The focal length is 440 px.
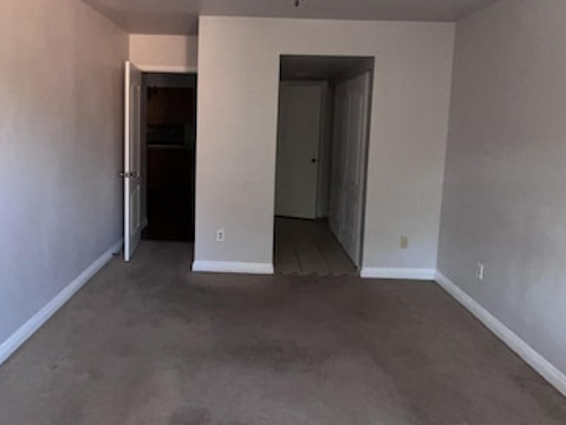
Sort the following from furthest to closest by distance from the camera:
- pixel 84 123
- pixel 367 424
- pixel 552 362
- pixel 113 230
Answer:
pixel 113 230, pixel 84 123, pixel 552 362, pixel 367 424

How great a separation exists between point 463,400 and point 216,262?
2367 mm

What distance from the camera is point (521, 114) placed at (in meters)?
2.94

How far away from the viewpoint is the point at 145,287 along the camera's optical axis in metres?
3.71

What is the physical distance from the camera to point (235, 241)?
4178 mm

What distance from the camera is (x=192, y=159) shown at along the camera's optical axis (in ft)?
25.9

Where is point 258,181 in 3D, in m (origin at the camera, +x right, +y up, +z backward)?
(-0.24, 0.30, -4.05)

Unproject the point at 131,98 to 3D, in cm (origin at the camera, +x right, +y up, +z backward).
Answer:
(-150, 112, -406)

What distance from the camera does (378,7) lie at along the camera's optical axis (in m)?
3.30

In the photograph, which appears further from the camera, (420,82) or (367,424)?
(420,82)

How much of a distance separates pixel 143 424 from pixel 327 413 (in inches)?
35.5

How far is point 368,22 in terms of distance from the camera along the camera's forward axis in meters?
3.77

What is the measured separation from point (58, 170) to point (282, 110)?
3.85 m

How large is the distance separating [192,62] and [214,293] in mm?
2494

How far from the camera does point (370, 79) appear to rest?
4.06 metres

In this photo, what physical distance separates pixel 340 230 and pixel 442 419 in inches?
125

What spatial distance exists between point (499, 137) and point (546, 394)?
1.62 metres

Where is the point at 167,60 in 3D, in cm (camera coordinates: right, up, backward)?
(-128, 167, -452)

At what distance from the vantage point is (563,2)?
2503 mm

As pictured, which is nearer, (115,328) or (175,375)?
(175,375)

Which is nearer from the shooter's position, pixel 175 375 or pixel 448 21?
pixel 175 375

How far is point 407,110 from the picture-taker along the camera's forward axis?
3.99 m

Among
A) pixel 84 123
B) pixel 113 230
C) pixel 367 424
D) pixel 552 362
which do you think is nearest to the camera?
pixel 367 424
